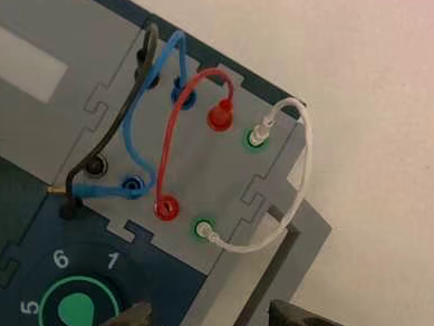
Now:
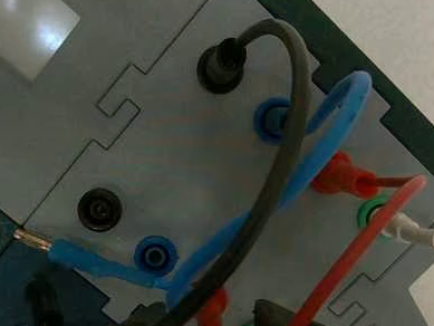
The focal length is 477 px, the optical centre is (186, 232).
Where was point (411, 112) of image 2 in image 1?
[256, 78]
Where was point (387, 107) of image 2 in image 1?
[242, 78]
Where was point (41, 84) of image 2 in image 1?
[51, 103]
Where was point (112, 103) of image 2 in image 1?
[92, 105]
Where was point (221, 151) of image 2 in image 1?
[157, 119]
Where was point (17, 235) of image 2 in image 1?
[49, 190]
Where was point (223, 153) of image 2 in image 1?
[158, 120]
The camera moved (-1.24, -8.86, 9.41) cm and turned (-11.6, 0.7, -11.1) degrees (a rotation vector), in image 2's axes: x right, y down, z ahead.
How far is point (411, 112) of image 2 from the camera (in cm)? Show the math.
In image 1: (256, 78)
Lens distortion: small
With the camera's turn undone = (256, 78) rotated by (11.6, -0.7, 11.1) degrees = (297, -19)
Parallax in y = -19 − 112 = -131 px
Pixels from centre = -19 − 232 = -251 px
Depth = (focal length × move down − pixels from centre × move ahead) ÷ parallax = (477 × (-8.86) − (-251) × 9.41) ÷ (-131) = (-4226.22 − (-2361.91)) ÷ (-131) = -1864.31 ÷ (-131) = 14.2 cm
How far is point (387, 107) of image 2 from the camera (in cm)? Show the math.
In image 1: (242, 78)
Lens distortion: small
With the camera's turn undone = (242, 78) rotated by (11.6, -0.7, 11.1) degrees = (282, -22)
Parallax in y = -22 − 107 = -129 px
Pixels from centre = -22 − 232 = -254 px
Depth = (focal length × move down − pixels from centre × move ahead) ÷ parallax = (477 × (-8.86) − (-254) × 9.41) ÷ (-129) = (-4226.22 − (-2390.14)) ÷ (-129) = -1836.08 ÷ (-129) = 14.2 cm
